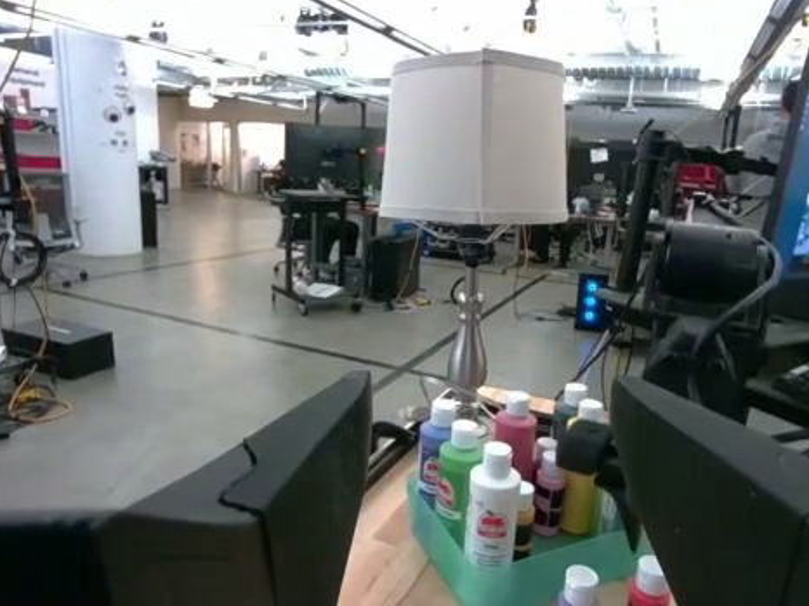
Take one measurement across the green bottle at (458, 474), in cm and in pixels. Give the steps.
Physical size ≈ 11.5 cm
Opposite edges: (453, 535), (464, 420)
Size in pixels = √((464 - 453)² + (535 - 420)²) = 116 px
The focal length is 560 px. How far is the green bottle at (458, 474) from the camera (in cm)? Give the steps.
Depth = focal length · physical size / size in pixels = 560 · 11.5 / 116 = 55.5 cm
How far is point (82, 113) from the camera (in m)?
4.033
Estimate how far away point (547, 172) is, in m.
0.637
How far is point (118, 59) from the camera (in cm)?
411.4
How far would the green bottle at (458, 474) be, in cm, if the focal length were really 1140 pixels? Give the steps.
Depth = focal length · physical size / size in pixels = 1140 · 11.5 / 116 = 113.0 cm
